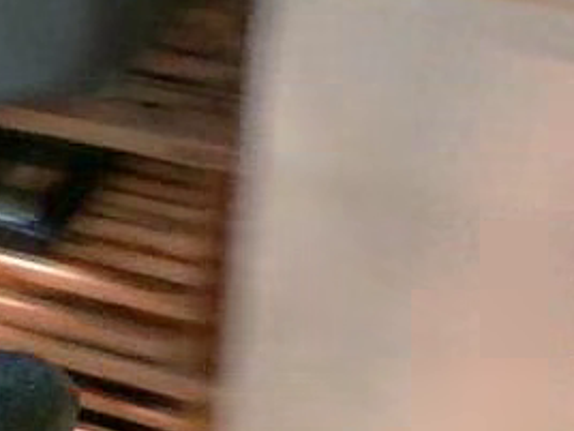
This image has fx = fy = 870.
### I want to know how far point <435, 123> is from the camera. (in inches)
approximately 16 inches

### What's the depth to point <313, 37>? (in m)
approximately 0.40 metres

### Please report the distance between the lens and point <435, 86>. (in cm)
approximately 40 centimetres

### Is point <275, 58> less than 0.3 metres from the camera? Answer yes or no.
no

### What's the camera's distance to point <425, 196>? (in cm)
approximately 43 centimetres

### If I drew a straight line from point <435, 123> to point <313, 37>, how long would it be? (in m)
approximately 0.07 metres

